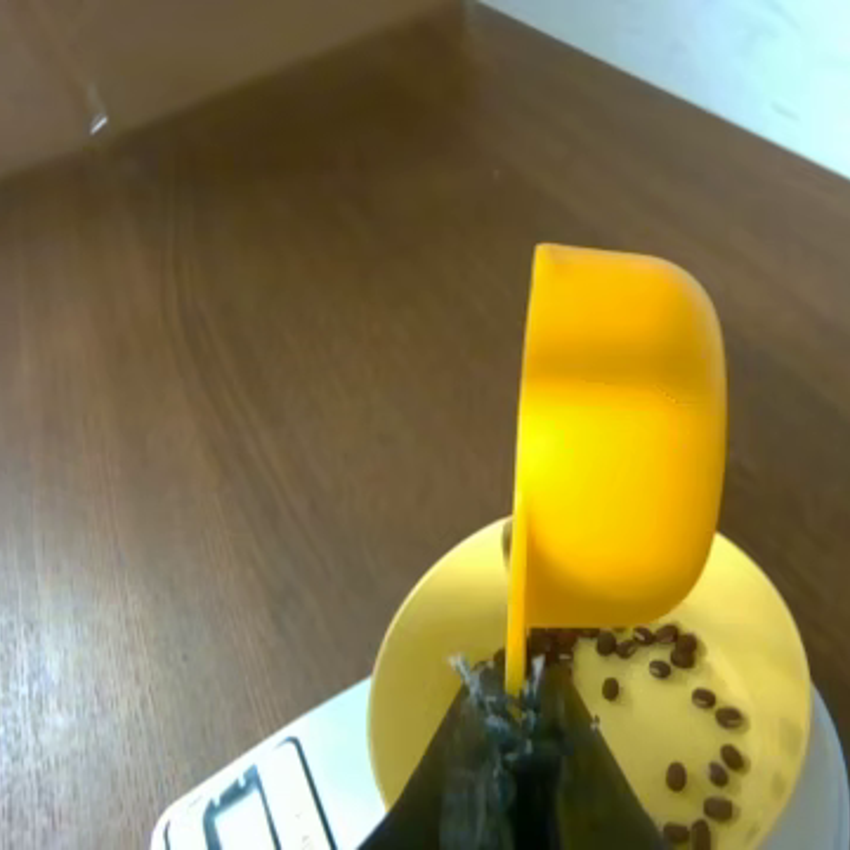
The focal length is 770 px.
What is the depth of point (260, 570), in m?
0.362
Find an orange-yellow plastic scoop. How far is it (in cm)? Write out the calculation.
Position in the image: (622, 376)
Opposite edges: (610, 625), (632, 255)
Span in pixels = sqrt((632 - 610)^2 + (625 - 255)^2) = 371 px
True span: about 5.2 cm
Distance from the camera = focal length * true span / span in pixels = 770 * 5.2 / 371 = 10.8 cm
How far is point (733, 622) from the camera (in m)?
0.230
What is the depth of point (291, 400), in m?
0.444
